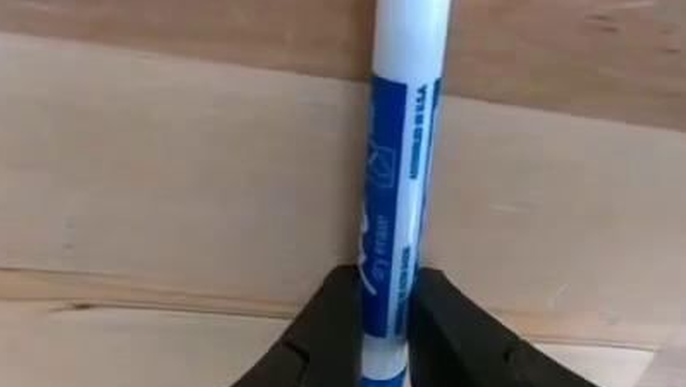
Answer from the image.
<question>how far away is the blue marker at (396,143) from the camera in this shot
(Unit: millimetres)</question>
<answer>77 mm.</answer>
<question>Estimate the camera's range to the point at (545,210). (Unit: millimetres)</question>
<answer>90 mm.</answer>
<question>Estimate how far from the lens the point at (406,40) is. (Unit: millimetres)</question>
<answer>70 mm.</answer>
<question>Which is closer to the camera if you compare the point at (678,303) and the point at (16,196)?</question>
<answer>The point at (16,196).</answer>
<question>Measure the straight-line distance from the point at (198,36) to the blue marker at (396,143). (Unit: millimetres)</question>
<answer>30 mm.</answer>
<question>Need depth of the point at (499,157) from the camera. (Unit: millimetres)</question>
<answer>85 mm.</answer>
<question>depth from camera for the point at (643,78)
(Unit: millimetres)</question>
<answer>79 mm.</answer>
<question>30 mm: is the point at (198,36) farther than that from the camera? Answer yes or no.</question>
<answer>Yes.</answer>
